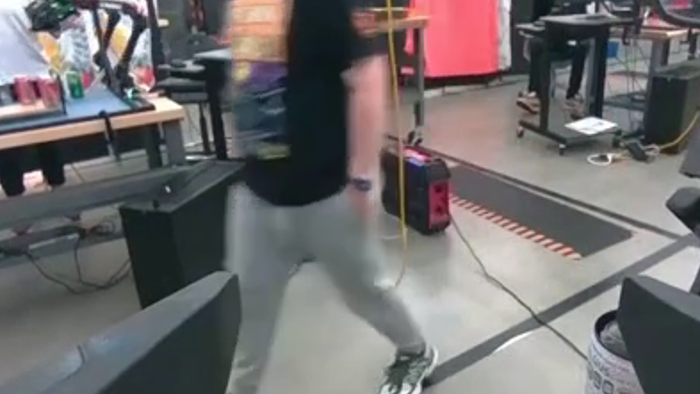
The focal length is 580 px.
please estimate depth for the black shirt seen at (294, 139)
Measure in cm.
About 132.9 centimeters from the camera.
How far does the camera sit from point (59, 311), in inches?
103.1 inches from the camera.
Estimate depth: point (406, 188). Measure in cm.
About 317.5 centimeters.
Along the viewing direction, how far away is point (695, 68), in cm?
That's 401.6 centimeters.
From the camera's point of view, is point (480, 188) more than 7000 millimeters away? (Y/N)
N
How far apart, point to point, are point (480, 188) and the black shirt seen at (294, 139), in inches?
approx 99.7 inches
